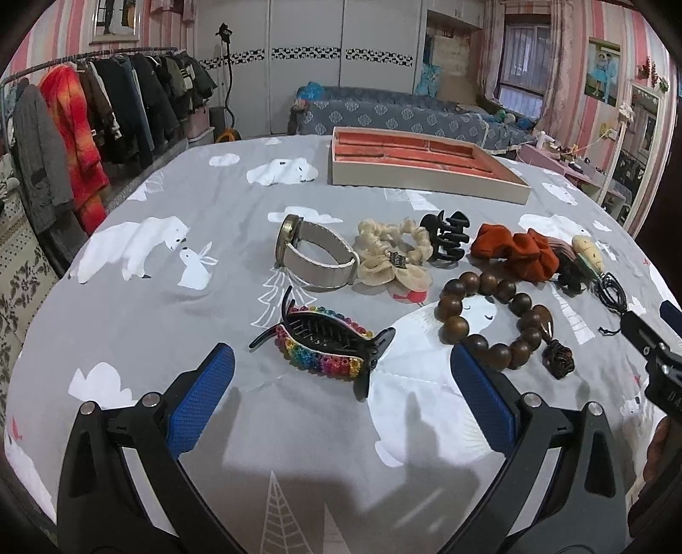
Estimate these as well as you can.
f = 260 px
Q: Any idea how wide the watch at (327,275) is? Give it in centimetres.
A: 6.8 centimetres
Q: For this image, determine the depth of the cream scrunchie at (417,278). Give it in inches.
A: 8.0 inches
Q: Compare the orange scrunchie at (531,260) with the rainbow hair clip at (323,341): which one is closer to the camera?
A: the rainbow hair clip
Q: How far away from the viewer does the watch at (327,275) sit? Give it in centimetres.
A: 19.7 centimetres
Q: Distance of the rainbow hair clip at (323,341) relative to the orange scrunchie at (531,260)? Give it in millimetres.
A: 203 millimetres
